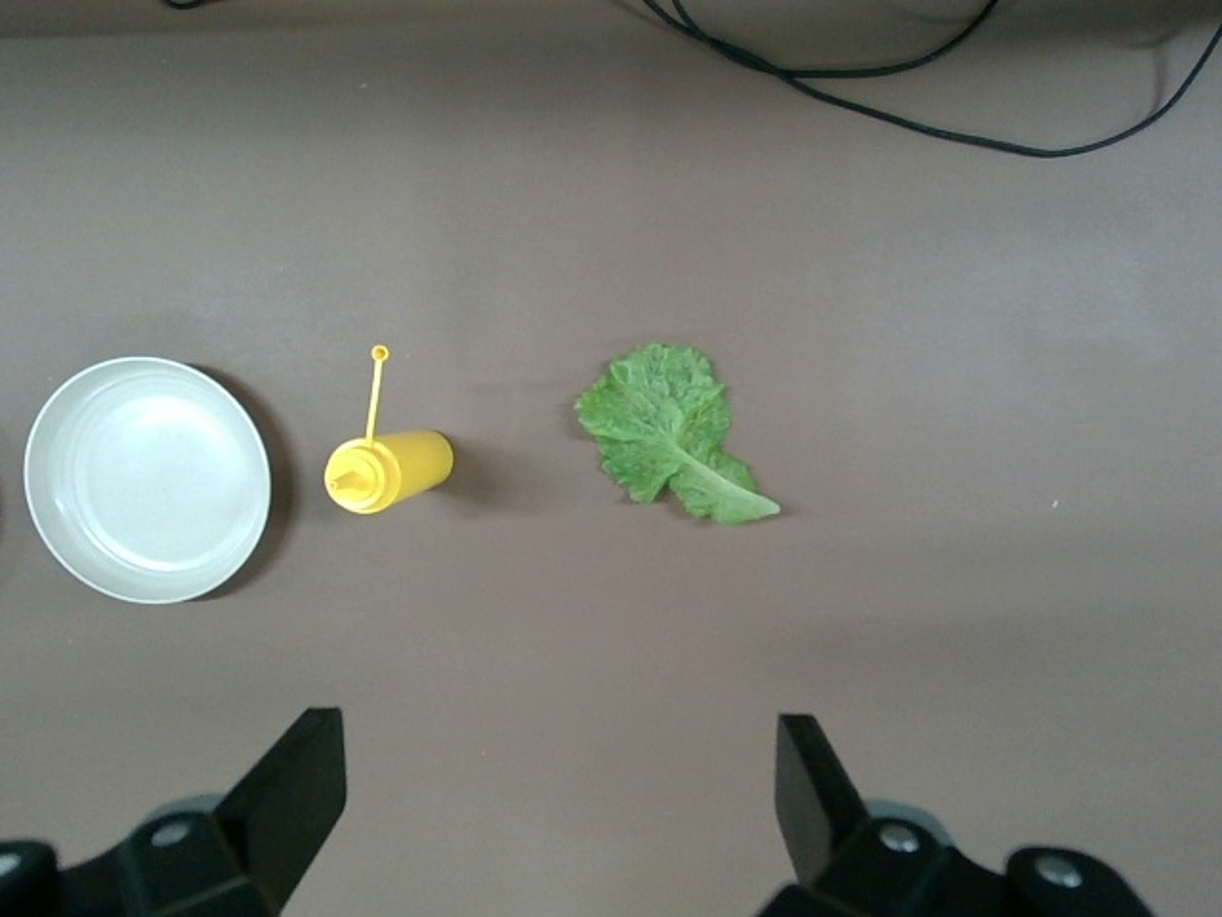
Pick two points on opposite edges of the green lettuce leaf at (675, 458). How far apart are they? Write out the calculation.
Actual span ≈ 13.9 cm
Edges: (629, 354), (702, 516)
Span in the image = √((702 − 629)² + (516 − 354)²) = 178 px
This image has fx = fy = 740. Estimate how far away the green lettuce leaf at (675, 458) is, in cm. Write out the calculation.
Distance from the camera = focal length × actual span ÷ span in the image = 740 × 13.9 ÷ 178 = 57.8 cm
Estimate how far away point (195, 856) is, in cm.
10.1
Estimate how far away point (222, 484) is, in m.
0.60
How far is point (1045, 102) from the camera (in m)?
0.56
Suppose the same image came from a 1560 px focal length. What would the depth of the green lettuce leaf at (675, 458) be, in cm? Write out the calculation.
Distance from the camera = focal length × actual span ÷ span in the image = 1560 × 13.9 ÷ 178 = 121.8 cm
